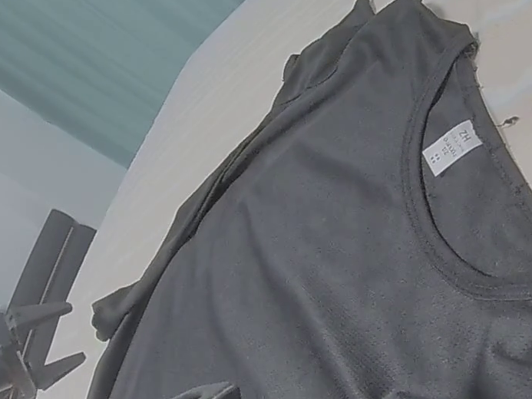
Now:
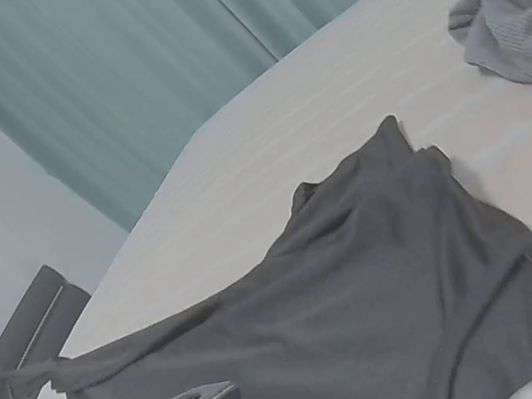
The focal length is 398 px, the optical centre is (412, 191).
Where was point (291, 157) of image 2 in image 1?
[279, 49]
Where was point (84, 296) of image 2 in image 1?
[91, 232]
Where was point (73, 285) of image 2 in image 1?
[81, 224]
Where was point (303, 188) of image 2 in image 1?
[292, 60]
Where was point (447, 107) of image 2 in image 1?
out of view
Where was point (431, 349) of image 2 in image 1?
[374, 136]
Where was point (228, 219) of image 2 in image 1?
[226, 109]
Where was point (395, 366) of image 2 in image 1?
[350, 153]
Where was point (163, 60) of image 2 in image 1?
out of view
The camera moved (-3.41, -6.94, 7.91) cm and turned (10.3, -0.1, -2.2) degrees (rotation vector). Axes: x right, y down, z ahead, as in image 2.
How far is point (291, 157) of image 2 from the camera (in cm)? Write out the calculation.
Match in image 1: (279, 49)
Lens distortion: too large to triangulate
Depth by eye ≈ 51.0 cm
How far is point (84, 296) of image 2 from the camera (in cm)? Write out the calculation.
Match in image 1: (91, 232)
Lens distortion: too large to triangulate
Depth by eye ≈ 180.7 cm
